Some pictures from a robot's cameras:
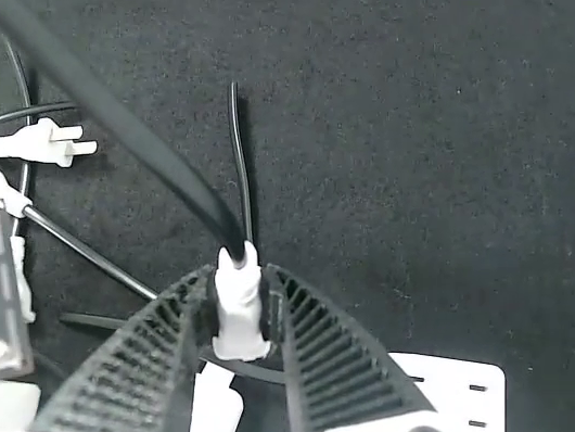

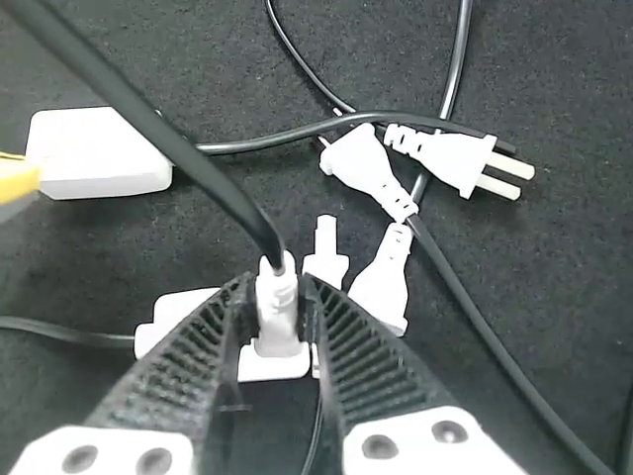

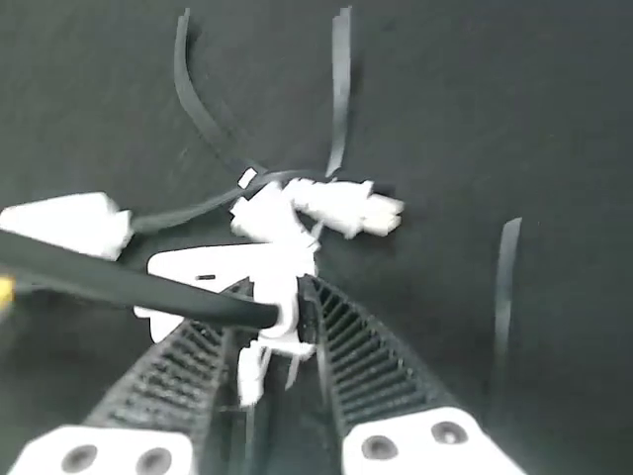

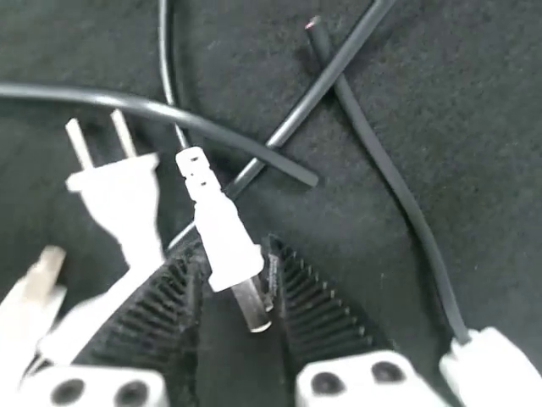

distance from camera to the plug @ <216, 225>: 4.4 inches
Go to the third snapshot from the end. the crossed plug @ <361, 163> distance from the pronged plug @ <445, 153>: 1.2 inches
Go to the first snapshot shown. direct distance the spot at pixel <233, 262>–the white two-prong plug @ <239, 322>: 0.7 inches
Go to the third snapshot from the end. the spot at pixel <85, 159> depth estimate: 6.3 inches
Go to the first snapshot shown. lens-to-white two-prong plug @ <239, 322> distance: 4.8 inches
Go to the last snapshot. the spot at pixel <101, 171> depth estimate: 4.3 inches
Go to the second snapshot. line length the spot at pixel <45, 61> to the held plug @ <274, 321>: 6.4 inches
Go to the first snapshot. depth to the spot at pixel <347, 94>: 9.4 inches
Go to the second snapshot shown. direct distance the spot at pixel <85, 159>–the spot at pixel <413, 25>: 5.6 inches
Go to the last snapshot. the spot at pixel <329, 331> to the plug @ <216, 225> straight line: 1.7 inches
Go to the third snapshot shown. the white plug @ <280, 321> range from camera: 4.8 inches
